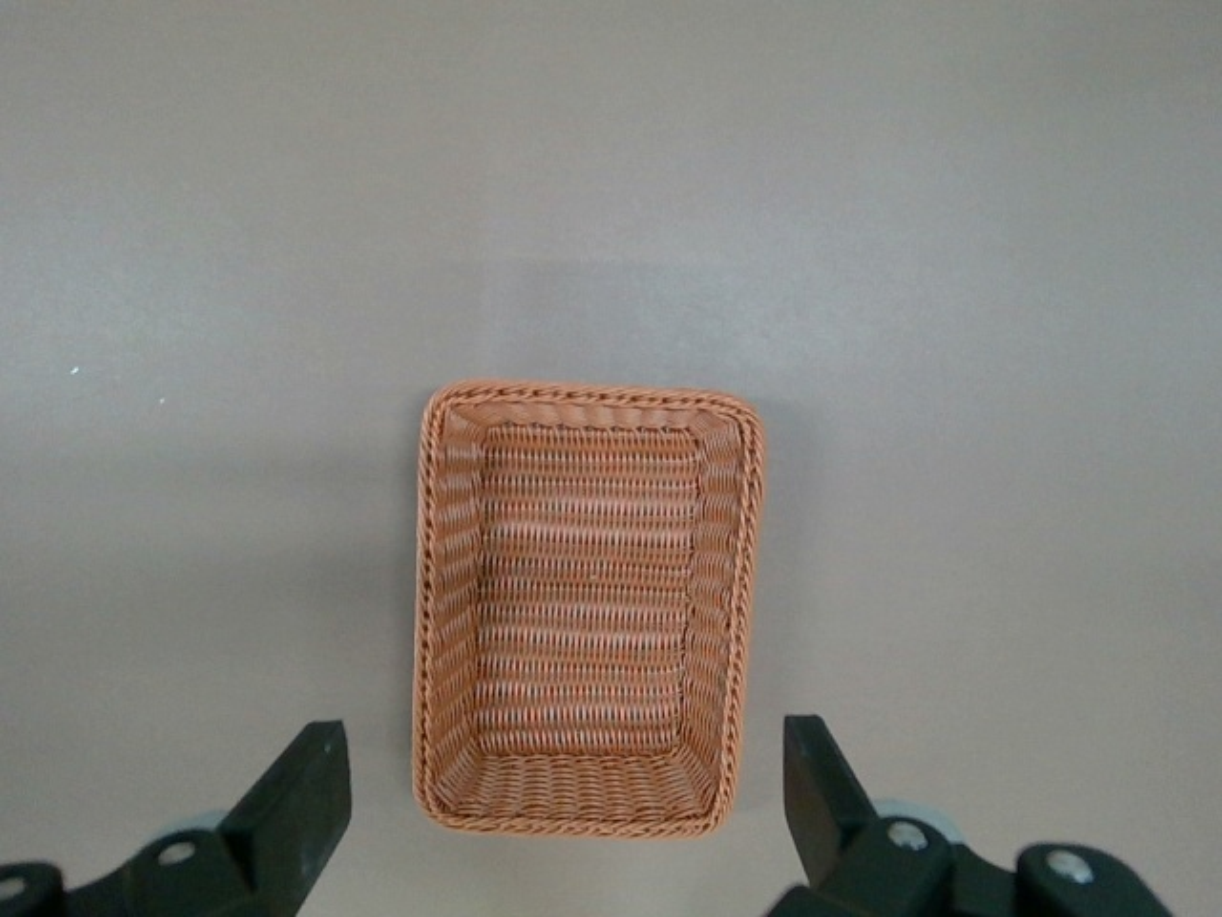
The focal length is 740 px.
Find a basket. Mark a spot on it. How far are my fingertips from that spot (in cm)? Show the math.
Where the fingertips would meet: pixel (566, 730), depth ≈ 16.4 cm
Basket: pixel (592, 514), depth ≈ 58.8 cm
Forward = object depth - fingertip depth = 58.8 - 16.4 = 42.4 cm
Right of the fingertips ≈ -0.7 cm
Down from the fingertips ≈ -1.7 cm
Total distance = √(forward² + right² + down²) = √(42.4² + (-0.7)² + (-1.7)²) = 42.4 cm
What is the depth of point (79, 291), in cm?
56.2
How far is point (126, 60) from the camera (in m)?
0.544
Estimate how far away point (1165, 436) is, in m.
0.590
